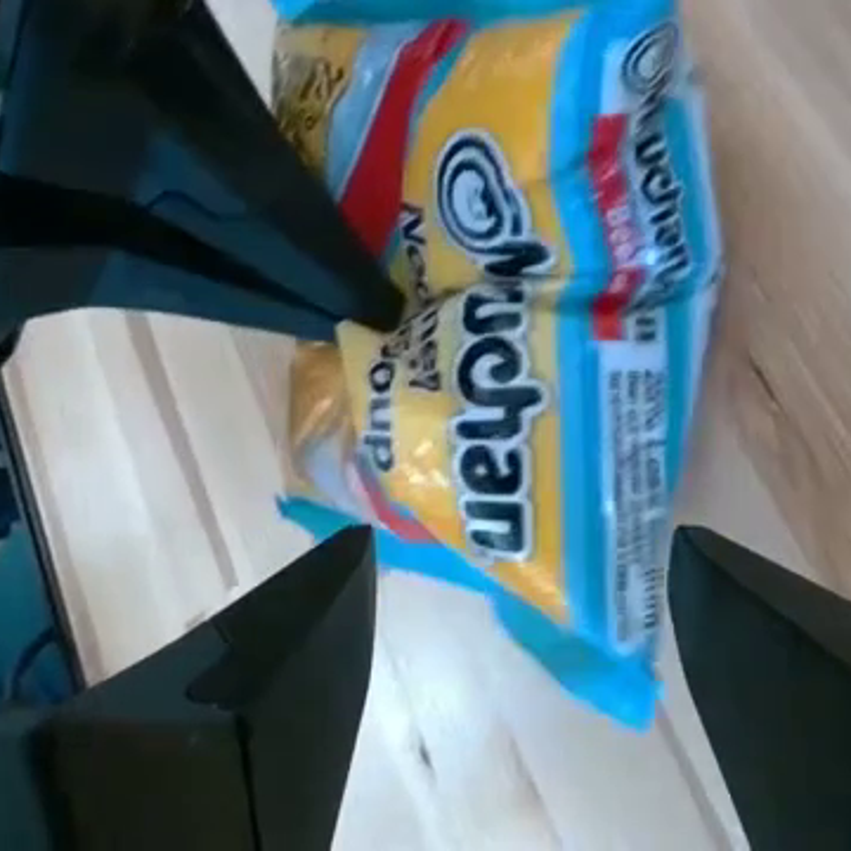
the yellow Maruchan packet at [502, 138] forward offset from the fingertips along the gripper's pointing direction	2 inches.
wrist-cam end effector alignment to the yellow Maruchan packet at [502, 138]	Left: 0 inches and up: 2 inches.
